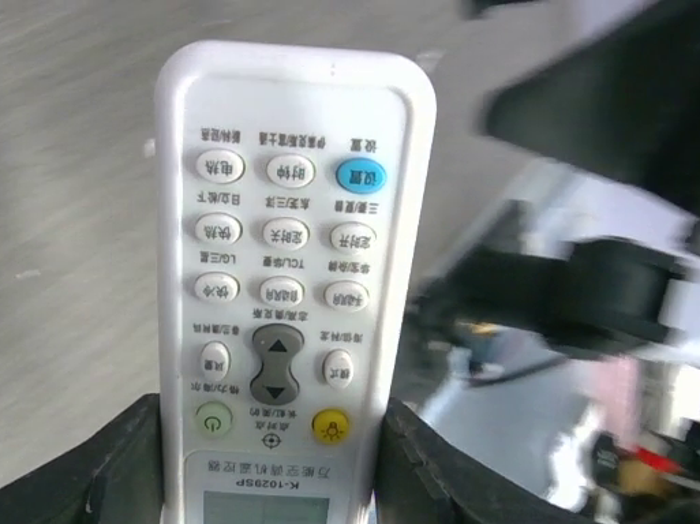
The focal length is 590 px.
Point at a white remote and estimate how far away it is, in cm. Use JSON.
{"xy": [294, 137], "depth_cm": 10.1}
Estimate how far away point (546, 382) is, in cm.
72.3
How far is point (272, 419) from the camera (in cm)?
12.3
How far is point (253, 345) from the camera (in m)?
0.12
